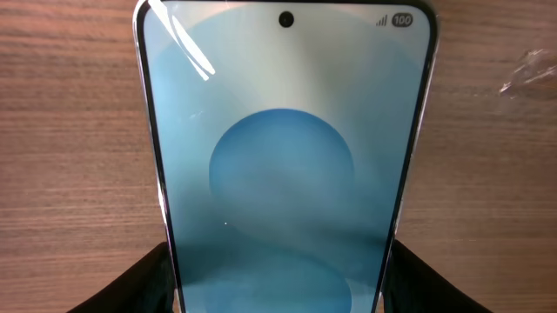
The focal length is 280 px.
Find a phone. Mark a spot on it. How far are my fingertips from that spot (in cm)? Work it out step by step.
Where the fingertips would meet: at (276, 257), depth ≈ 9.5 cm
Phone: at (287, 81), depth ≈ 7.3 cm
Ahead = object depth − fingertip depth = 7.3 − 9.5 = -2.2 cm
Right of the fingertips ≈ 0.3 cm
Down from the fingertips ≈ -5.3 cm
Straight-line distance = √(ahead² + right² + down²) = √((-2.2)² + 0.3² + (-5.3)²) = 5.7 cm
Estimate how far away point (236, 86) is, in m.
0.07
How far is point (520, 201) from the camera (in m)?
0.14
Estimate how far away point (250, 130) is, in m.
0.08
